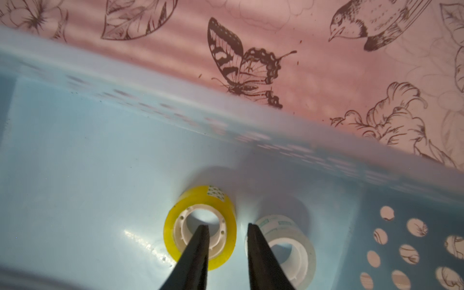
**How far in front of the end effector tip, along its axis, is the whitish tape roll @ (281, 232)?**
1.3 cm

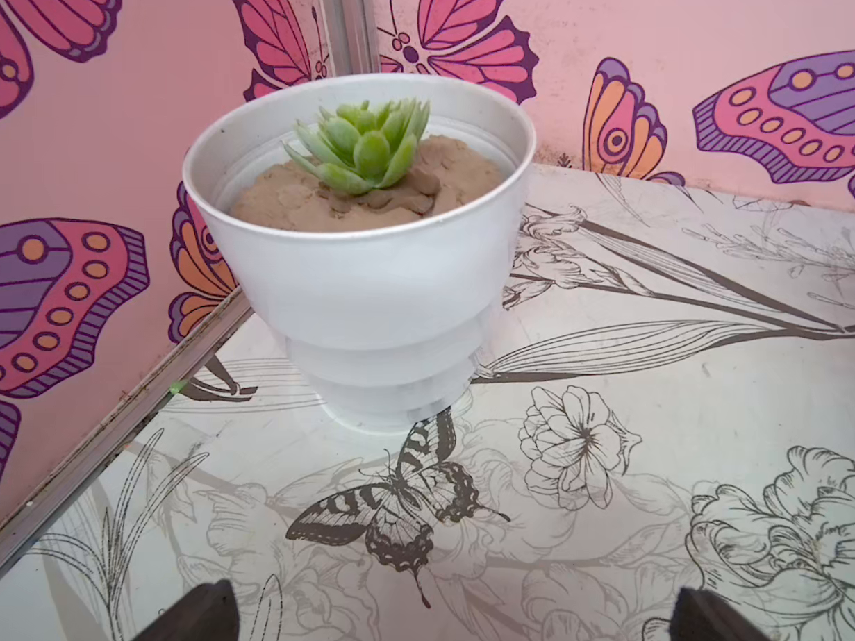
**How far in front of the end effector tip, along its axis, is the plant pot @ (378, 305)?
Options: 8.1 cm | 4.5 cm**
8.1 cm

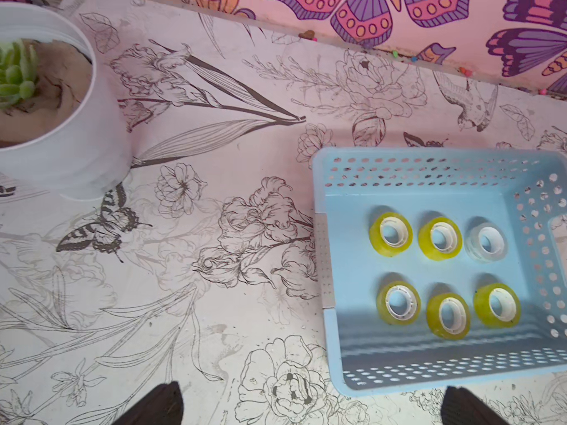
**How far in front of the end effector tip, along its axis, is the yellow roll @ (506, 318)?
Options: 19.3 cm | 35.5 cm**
19.3 cm

